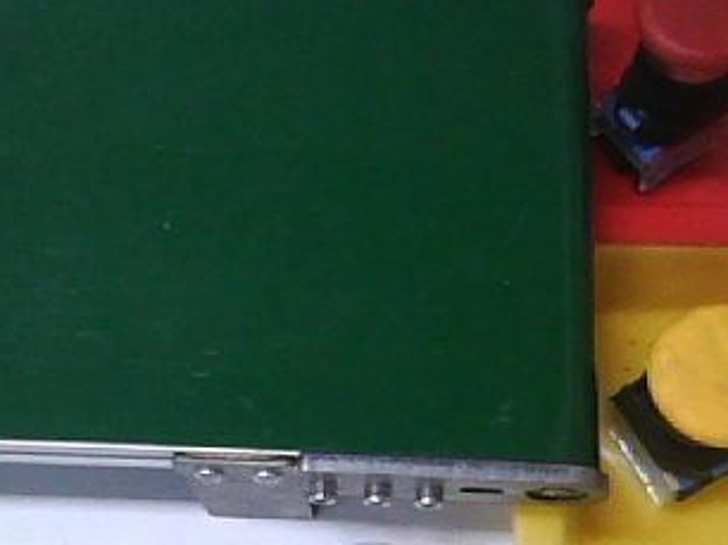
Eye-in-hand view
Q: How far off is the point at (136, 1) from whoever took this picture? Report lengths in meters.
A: roughly 0.356 m
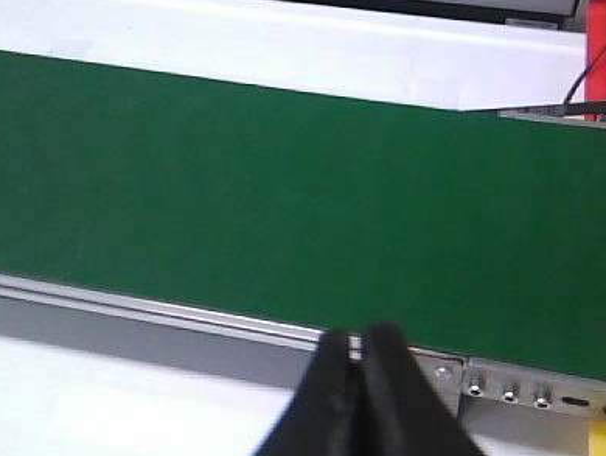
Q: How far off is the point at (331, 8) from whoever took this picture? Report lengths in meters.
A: roughly 0.593 m
